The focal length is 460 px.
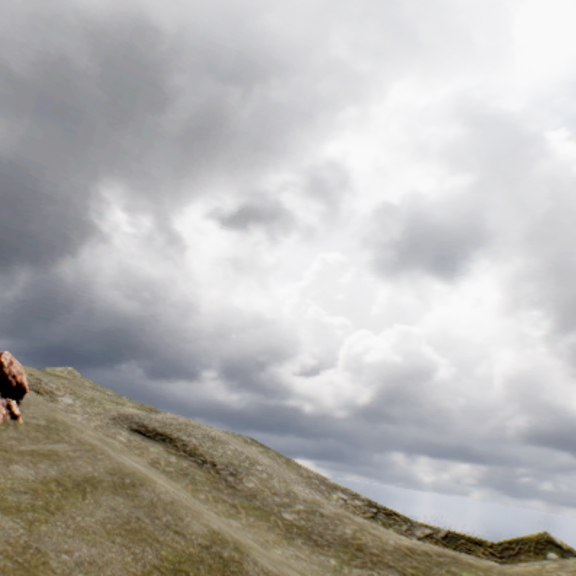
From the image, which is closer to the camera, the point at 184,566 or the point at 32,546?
the point at 32,546

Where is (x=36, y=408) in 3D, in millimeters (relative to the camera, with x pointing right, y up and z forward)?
(-8050, -3843, 13820)

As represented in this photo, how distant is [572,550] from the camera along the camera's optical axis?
153ft

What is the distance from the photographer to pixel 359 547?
87.1 ft

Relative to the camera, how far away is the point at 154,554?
372 inches

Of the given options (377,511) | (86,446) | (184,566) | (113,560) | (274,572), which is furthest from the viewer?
(377,511)

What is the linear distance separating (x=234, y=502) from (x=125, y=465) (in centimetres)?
1624

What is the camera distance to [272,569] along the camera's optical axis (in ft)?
36.8

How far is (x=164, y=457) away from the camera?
1218 inches

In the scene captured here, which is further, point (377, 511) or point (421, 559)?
point (377, 511)

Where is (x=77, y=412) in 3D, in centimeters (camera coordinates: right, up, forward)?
(-1733, -1017, 3590)

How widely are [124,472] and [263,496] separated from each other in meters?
19.2

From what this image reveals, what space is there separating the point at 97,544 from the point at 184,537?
2394 millimetres

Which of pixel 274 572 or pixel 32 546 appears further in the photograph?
pixel 274 572

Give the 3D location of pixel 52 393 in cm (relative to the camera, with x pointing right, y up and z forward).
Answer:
(-1996, -894, 3672)

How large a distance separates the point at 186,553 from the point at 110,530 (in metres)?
1.72

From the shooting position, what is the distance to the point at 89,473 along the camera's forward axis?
37.1ft

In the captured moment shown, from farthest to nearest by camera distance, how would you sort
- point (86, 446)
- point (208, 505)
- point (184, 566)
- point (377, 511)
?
point (377, 511) > point (208, 505) > point (86, 446) > point (184, 566)

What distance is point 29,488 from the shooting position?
30.7 feet

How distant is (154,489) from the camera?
39.7 ft

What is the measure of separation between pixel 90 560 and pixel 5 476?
282 cm

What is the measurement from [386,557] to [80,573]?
22.4m

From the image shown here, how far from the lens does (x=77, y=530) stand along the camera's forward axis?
29.0 ft
